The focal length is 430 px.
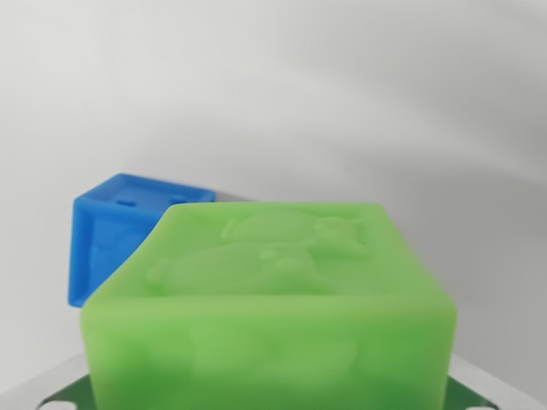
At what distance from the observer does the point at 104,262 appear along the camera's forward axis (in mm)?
202

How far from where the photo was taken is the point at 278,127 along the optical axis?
0.23 meters

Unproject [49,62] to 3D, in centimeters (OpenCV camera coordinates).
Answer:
(-11.9, -7.4, 22.4)

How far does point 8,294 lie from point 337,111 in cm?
22.1

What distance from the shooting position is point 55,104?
230mm

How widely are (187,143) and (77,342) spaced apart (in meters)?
0.14

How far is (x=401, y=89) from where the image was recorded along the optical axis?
0.743 feet

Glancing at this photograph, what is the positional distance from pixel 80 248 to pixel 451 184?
19.3 centimetres

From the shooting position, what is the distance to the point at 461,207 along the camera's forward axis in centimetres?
24.4

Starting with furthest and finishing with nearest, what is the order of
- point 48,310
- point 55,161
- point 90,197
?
point 48,310, point 55,161, point 90,197

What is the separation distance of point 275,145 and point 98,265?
0.11m

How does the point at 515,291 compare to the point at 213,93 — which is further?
the point at 515,291

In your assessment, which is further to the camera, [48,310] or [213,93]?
[48,310]

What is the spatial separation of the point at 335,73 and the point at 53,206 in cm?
17.2

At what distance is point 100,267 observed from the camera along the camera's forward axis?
0.665ft

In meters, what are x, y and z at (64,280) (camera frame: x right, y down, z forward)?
(-0.128, 0.044, 0.259)

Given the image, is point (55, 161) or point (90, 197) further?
point (55, 161)

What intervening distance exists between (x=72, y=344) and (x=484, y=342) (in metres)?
0.25

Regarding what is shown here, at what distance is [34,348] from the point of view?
10.70 inches

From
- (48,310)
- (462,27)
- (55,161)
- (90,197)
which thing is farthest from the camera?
(48,310)

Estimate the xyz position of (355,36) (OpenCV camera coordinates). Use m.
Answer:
(0.038, -0.086, 0.219)

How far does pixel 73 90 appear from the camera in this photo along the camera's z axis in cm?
22.8

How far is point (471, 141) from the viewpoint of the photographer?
234 mm
